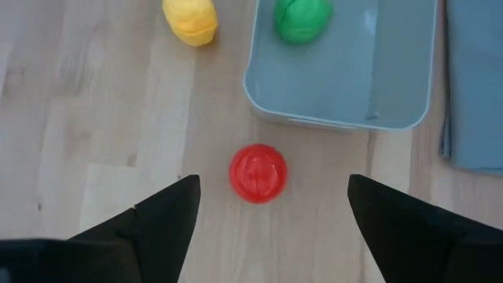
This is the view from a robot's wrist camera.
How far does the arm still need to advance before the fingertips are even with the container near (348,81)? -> About 0.17 metres, forward only.
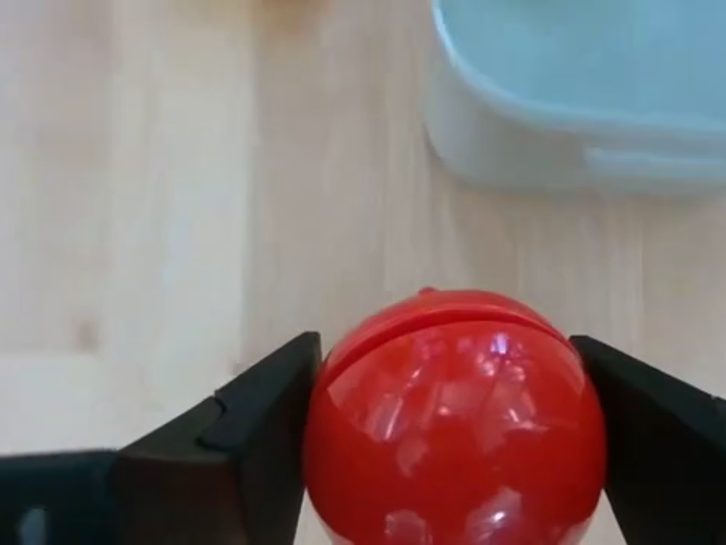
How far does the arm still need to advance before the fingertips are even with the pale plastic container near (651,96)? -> About 0.09 metres, forward only.
